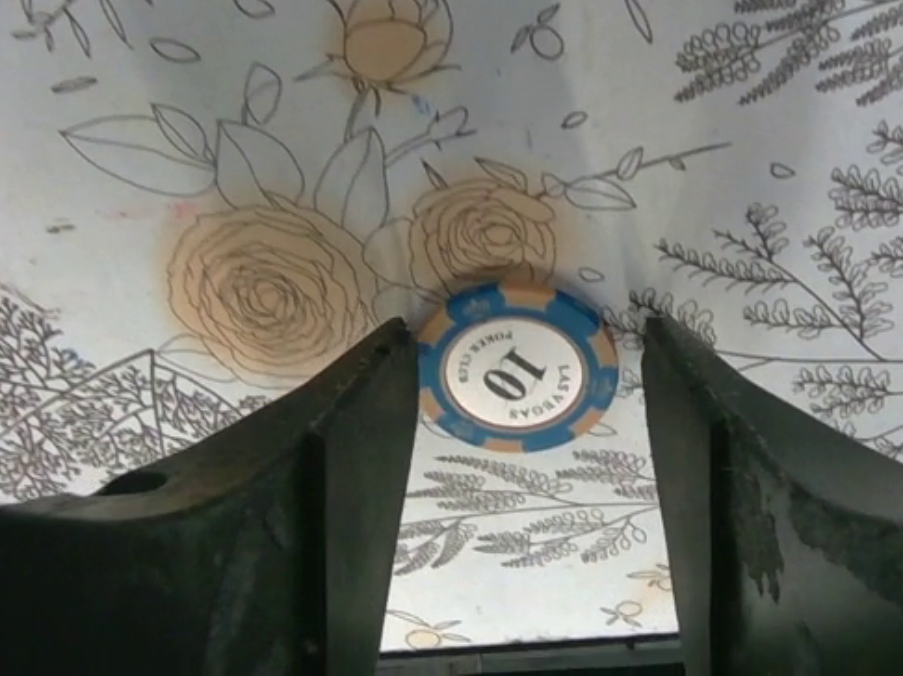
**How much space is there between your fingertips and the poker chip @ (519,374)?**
0.8 centimetres

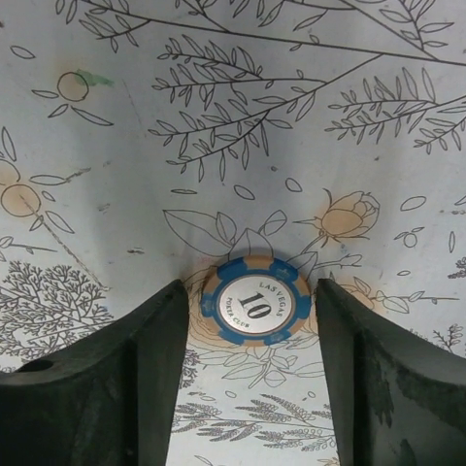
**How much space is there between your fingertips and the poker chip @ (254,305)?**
0.6 centimetres

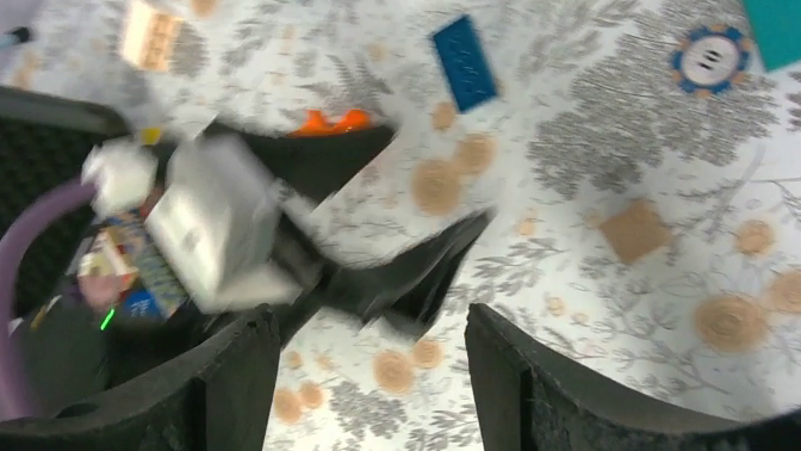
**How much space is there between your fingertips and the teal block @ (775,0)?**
29.6 centimetres

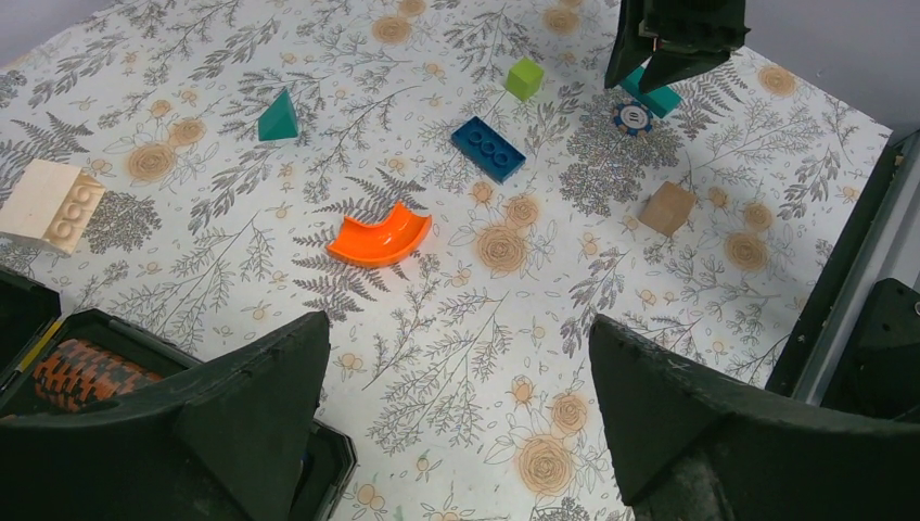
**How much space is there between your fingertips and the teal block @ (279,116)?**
33.6 centimetres

